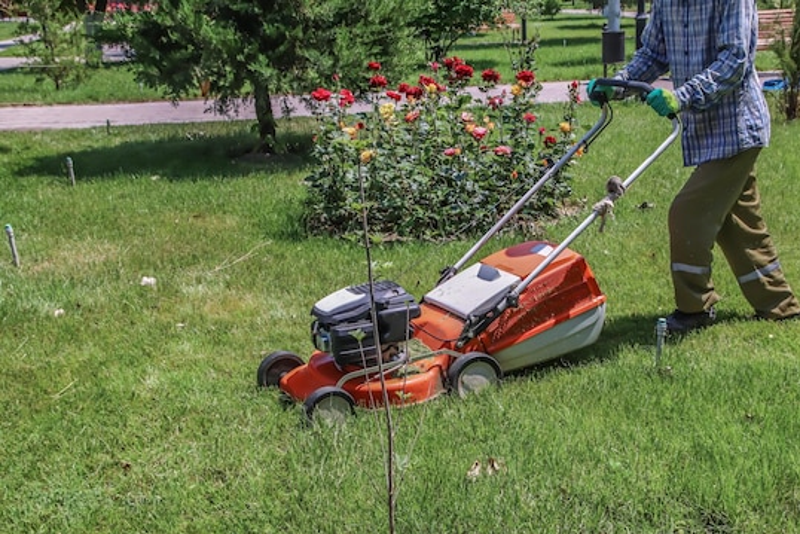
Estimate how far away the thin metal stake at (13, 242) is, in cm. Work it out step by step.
Edge pixels: (7, 223), (18, 267)
True span ~ 30.7 cm
Span in the image = sqrt((18 - 7)**2 + (267 - 223)**2) = 45 px
Focal length ~ 920 px
Depth = focal length * true span / span in the image = 920 * 30.7 / 45 = 627.6 cm
